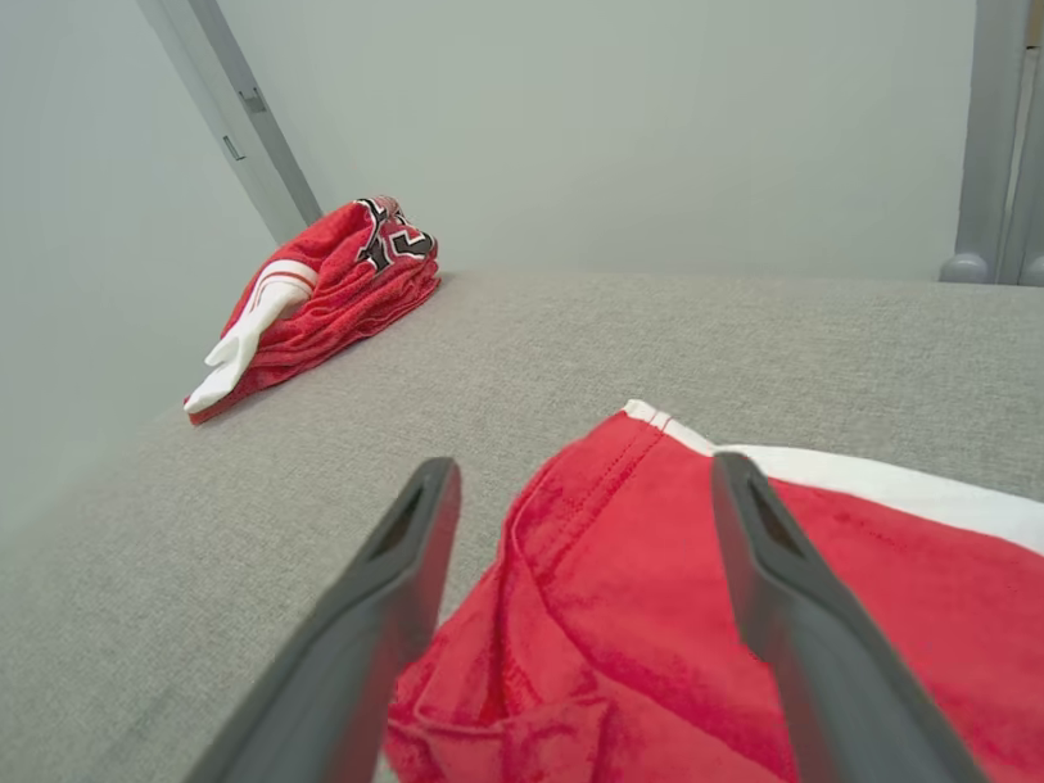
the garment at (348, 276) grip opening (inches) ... 3
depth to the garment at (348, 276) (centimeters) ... 46
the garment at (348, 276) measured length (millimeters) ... 185
